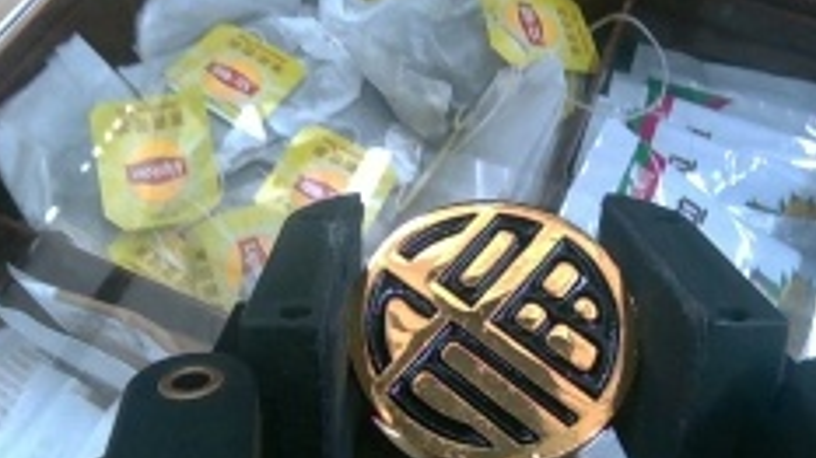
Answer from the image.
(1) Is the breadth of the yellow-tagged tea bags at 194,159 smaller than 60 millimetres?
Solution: yes
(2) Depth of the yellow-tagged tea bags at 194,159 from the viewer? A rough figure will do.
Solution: roughly 183 millimetres
